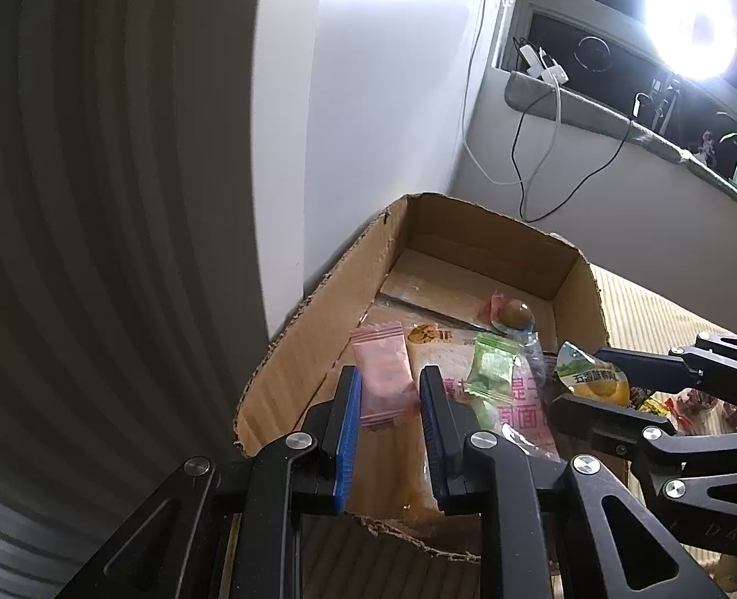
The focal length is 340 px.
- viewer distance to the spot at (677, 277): 22 inches
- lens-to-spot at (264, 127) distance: 4 inches
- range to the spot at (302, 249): 6 inches
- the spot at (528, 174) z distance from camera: 24 inches
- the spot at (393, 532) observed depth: 4 inches
